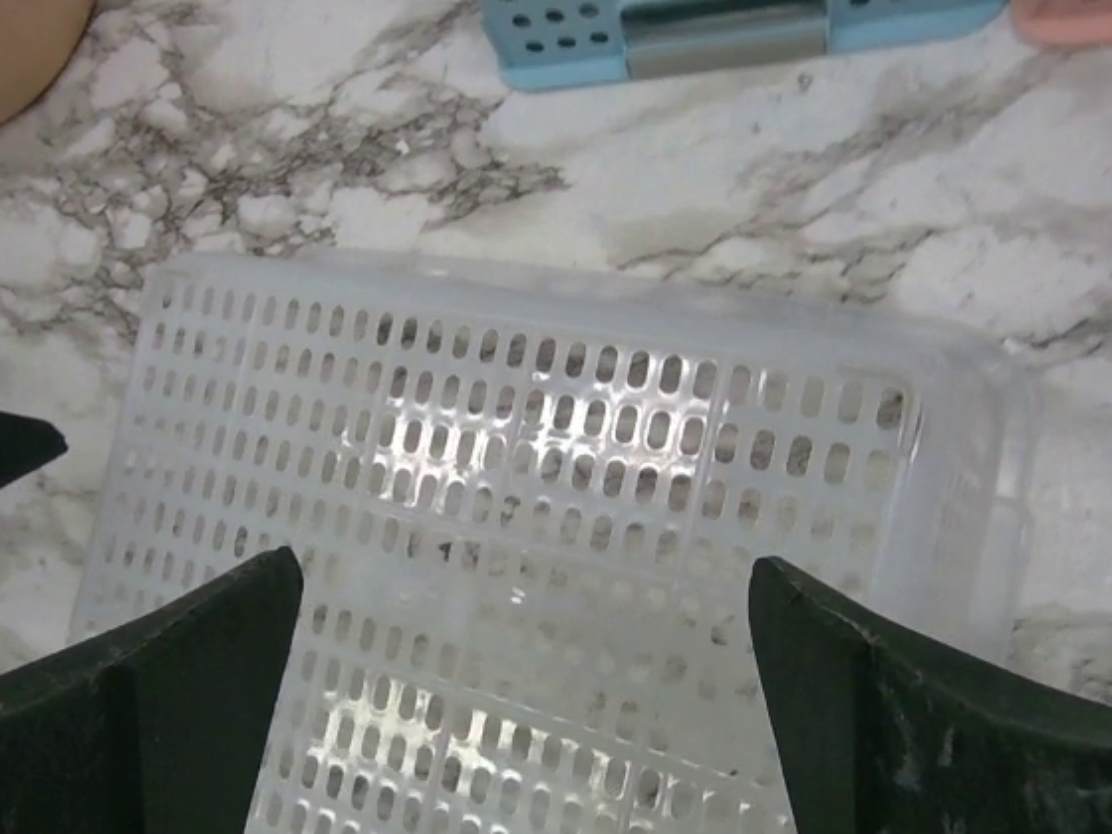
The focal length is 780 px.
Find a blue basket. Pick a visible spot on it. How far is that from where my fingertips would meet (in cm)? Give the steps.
Where the fingertips would meet: pixel (519, 578), depth ≈ 14.9 cm
Blue basket: pixel (551, 38), depth ≈ 32.9 cm
Ahead = object depth - fingertip depth = 32.9 - 14.9 = 18.0 cm
Right of the fingertips ≈ 0.6 cm
Down from the fingertips ≈ -20.6 cm
Straight-line distance = √(ahead² + right² + down²) = √(18.0² + 0.6² + (-20.6)²) = 27.4 cm
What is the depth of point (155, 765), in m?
0.10
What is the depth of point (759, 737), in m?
0.25
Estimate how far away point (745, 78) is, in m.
0.32
